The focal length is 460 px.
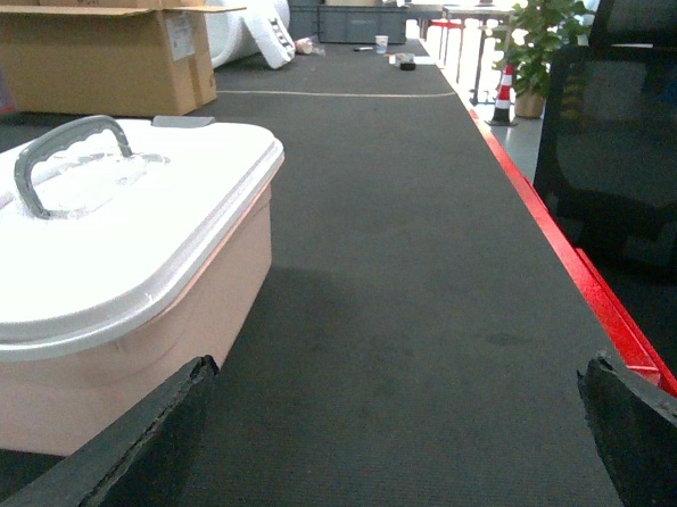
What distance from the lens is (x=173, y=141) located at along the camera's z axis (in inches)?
17.17

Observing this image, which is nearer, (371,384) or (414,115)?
(371,384)

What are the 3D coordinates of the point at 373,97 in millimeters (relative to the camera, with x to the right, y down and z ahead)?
(109, -480, 1405)

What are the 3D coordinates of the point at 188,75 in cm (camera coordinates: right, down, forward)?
(-38.6, -46.0, 119.9)

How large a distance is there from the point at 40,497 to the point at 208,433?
0.299 metres

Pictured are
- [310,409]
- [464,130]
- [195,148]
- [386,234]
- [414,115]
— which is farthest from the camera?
[414,115]

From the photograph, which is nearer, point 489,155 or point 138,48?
point 489,155

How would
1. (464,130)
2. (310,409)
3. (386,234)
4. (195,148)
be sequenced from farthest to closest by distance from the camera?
(464,130) → (386,234) → (195,148) → (310,409)

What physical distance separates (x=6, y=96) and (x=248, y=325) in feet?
4.280

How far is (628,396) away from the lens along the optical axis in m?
0.080

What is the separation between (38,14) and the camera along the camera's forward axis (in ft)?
3.429

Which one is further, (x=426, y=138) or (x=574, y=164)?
(x=574, y=164)

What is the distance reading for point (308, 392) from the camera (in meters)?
0.373

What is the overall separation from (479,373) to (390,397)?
0.083 metres

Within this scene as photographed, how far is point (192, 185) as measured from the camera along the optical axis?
13.60 inches

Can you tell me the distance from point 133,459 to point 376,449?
0.280 m

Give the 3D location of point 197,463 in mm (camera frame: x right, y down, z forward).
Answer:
(-100, 149, 320)

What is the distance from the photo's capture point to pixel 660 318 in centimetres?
108.1

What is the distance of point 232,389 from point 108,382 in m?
0.140

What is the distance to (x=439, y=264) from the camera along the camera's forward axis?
21.73 inches

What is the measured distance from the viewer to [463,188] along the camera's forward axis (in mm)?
771

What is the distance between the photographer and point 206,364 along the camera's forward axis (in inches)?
4.11

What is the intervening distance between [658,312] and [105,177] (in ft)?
4.094
